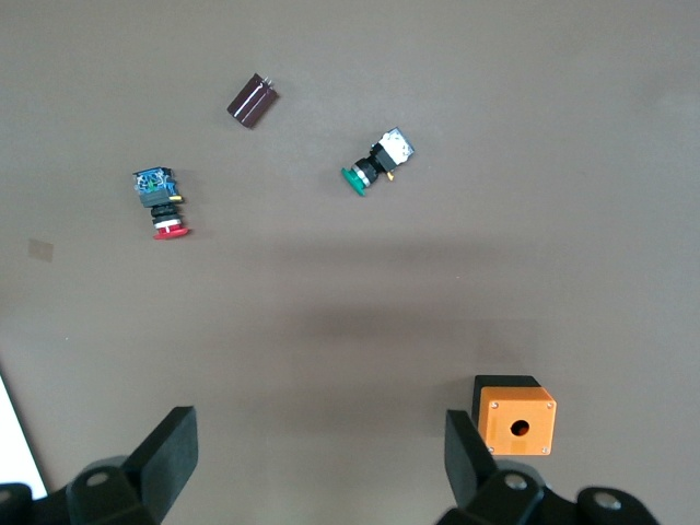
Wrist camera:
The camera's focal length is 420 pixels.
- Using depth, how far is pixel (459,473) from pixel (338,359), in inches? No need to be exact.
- 16 inches
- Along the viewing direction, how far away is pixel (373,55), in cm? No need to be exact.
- 46 centimetres
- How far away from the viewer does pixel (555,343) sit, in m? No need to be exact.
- 0.53 metres
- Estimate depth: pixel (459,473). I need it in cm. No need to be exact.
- 13 centimetres
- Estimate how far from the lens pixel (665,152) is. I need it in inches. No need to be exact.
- 19 inches
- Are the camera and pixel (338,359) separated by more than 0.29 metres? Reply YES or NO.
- YES
